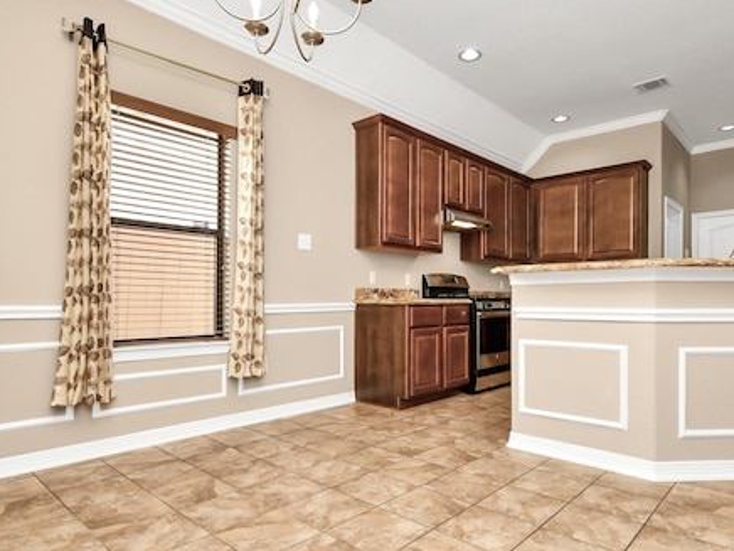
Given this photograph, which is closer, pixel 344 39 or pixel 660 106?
pixel 344 39

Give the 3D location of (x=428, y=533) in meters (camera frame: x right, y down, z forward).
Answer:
(0.25, 1.03, 1.91)

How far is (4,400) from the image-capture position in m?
2.63

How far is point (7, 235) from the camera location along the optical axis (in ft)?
8.80

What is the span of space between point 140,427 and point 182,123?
79.0 inches

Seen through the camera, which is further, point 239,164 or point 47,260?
point 239,164

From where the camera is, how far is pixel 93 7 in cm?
302

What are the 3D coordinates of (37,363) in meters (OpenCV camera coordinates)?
(-1.79, 0.48, 2.75)

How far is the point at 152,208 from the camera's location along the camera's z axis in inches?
129

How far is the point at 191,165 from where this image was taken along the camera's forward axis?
11.4 ft

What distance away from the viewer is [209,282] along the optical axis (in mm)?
3589

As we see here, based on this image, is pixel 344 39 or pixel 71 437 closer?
pixel 71 437

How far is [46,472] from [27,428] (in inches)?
10.1

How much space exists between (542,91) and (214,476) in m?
4.98

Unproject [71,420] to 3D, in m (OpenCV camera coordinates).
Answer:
(-1.68, 0.83, 2.85)

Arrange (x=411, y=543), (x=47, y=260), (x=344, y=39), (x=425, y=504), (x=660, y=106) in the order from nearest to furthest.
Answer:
(x=411, y=543), (x=425, y=504), (x=47, y=260), (x=344, y=39), (x=660, y=106)

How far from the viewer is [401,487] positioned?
2387mm

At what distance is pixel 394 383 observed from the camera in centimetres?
413

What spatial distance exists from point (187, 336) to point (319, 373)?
1182 millimetres

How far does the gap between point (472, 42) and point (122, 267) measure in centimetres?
345

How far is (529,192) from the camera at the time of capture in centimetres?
663

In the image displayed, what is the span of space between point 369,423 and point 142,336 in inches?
66.6

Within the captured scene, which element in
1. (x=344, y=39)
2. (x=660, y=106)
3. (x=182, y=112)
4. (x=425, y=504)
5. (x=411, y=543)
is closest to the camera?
(x=411, y=543)
